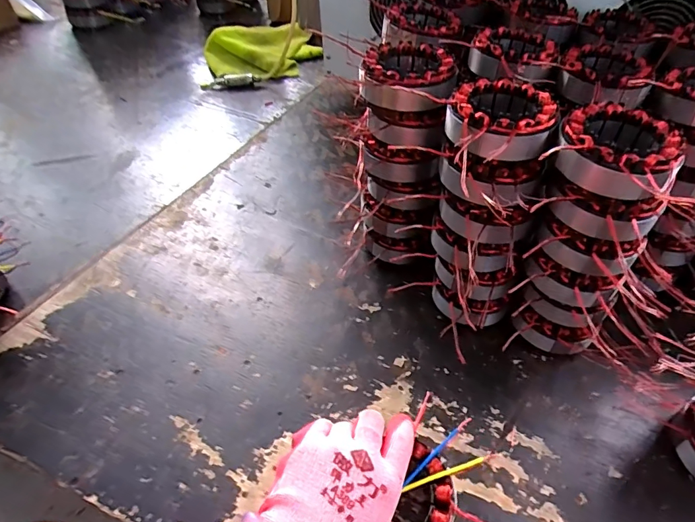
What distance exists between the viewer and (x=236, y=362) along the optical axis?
43.6 centimetres

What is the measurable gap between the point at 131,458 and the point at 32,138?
1.923ft

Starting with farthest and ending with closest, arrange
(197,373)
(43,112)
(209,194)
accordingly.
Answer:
(43,112)
(209,194)
(197,373)

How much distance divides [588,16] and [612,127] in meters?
0.259

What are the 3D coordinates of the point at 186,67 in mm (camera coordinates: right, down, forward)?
(-303, -371, 874)

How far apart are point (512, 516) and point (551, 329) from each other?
6.75 inches

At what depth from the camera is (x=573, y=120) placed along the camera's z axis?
312 millimetres

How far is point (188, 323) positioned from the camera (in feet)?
1.508

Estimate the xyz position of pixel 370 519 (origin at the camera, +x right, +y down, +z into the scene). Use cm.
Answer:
(1.5, 15.1, 25.4)

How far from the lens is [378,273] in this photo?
50.5 centimetres

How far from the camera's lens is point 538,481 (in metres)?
0.346

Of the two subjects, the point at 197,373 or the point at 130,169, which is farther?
the point at 130,169

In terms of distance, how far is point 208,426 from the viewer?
389 mm

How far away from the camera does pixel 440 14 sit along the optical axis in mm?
484

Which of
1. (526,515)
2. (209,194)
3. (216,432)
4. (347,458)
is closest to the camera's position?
(347,458)

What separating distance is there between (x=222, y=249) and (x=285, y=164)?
0.605ft

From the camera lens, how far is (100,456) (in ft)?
1.222

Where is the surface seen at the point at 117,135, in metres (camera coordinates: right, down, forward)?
(-0.345, -0.190, 0.702)

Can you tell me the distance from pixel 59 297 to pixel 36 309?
0.072 ft

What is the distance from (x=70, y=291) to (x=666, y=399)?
23.39 inches

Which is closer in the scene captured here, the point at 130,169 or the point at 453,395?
the point at 453,395

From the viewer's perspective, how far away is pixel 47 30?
3.239 ft

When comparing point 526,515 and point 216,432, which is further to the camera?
point 216,432
